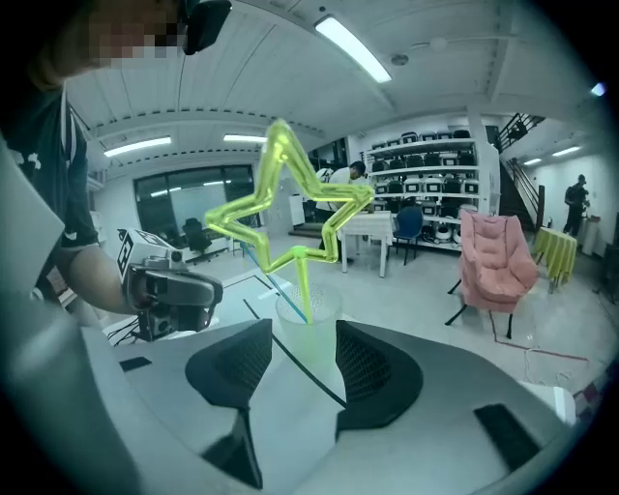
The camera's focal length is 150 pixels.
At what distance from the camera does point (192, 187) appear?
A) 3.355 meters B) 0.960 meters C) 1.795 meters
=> A)
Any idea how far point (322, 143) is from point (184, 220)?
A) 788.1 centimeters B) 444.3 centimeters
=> B)
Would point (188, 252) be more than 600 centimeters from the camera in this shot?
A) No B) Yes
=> A)
